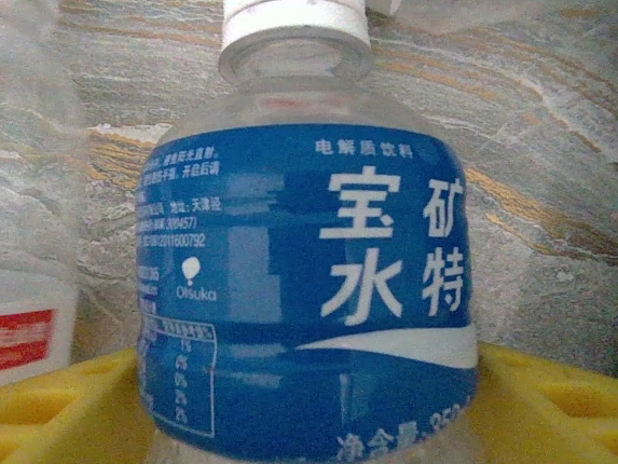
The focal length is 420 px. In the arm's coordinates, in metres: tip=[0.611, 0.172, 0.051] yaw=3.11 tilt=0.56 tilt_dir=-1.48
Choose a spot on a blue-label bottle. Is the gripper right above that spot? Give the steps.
Blue-label bottle: pixel (302, 248)
Going straight down, the gripper lands at: (308, 365)
Gap right in the picture: about 0.002 m
Gap up in the picture: about 0.025 m
Picture right, in the arm's axes = (cos(yaw), sin(yaw)) = (cos(3.11), sin(3.11)) = (-1.000, 0.032)
Picture up, in the arm's axes = (-sin(yaw), cos(yaw)) = (-0.032, -1.000)
Move = gap right * picture right + gap up * picture up = 0.002 * (-1.000, 0.032) + 0.025 * (-0.032, -1.000) = (-0.003, -0.025) m
New position = tip + move = (0.611, 0.172) + (-0.003, -0.025) = (0.608, 0.147) m
Distance to move = sqrt((-0.003)^2 + (-0.025)^2) = 0.025 m
Lined up (within 0.02 m)? 0.025 >= 0.02, so no
